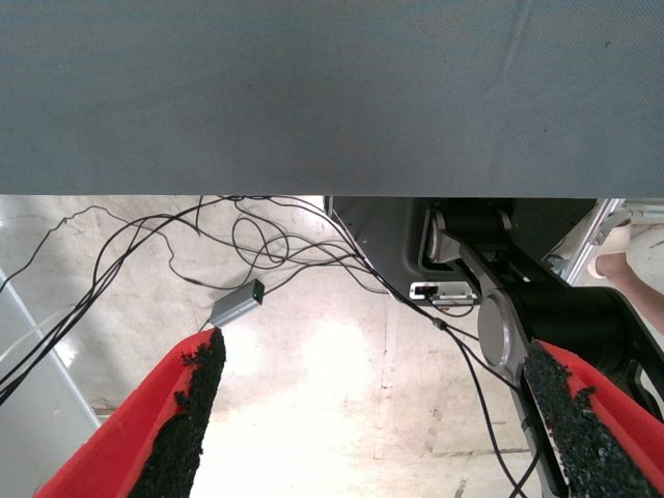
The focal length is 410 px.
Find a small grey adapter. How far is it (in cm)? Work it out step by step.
Position in the image: (238, 302)
Edge pixels: (208, 319), (264, 287)
Span in the image = √((264 - 208)² + (319 - 287)²) = 64 px
True span ≈ 24.0 cm
Distance from the camera = focal length · true span / span in the image = 410 · 24.0 / 64 = 153.8 cm
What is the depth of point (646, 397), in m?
0.49
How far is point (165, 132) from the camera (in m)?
0.21
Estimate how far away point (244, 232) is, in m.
1.33
